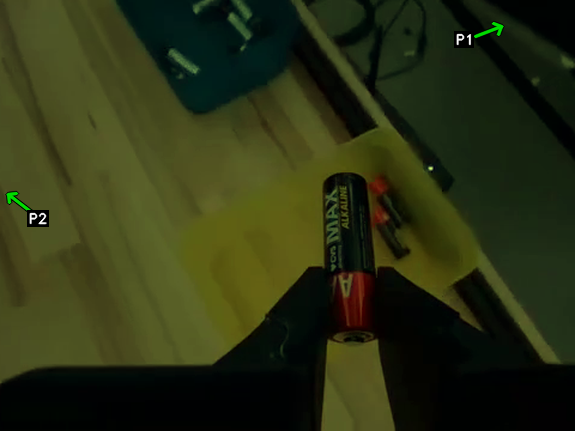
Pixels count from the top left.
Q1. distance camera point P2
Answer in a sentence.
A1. Point P2 lies at roughly 0.344 meters from the camera.

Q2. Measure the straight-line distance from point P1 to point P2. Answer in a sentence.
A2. Point P1 and point P2 are 1.767 meters apart.

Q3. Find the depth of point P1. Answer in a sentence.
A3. The depth of point P1 is 1.510 meters.

